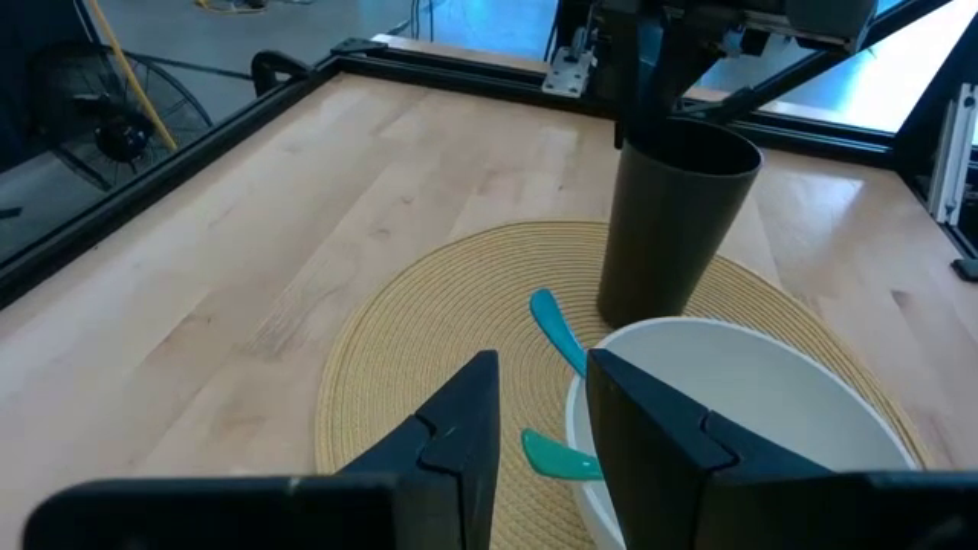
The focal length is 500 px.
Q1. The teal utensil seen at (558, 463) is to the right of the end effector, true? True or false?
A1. true

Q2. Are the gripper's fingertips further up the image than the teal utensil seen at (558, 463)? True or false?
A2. true

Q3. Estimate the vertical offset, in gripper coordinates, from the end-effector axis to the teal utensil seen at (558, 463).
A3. 72 mm down

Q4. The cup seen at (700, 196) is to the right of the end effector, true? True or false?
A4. true

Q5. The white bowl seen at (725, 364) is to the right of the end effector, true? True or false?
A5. true

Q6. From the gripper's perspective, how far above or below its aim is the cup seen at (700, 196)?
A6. 8 mm up

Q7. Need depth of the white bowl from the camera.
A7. approx. 267 mm

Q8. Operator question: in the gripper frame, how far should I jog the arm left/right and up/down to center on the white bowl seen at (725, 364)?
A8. 115 mm right and 78 mm down

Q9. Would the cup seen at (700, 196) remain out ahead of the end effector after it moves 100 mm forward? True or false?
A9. true

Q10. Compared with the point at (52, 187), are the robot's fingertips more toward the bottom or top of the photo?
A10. bottom

